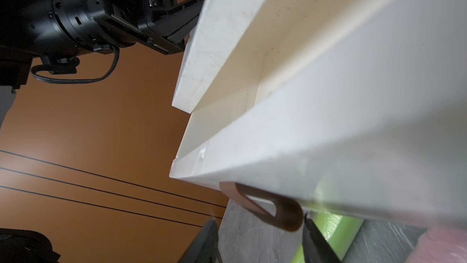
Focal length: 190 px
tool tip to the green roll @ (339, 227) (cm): 17
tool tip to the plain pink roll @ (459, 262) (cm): 15
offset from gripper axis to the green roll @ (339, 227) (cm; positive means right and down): 9, 12
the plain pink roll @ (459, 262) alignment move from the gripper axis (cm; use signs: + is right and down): 14, 5
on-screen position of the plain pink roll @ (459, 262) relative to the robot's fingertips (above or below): below
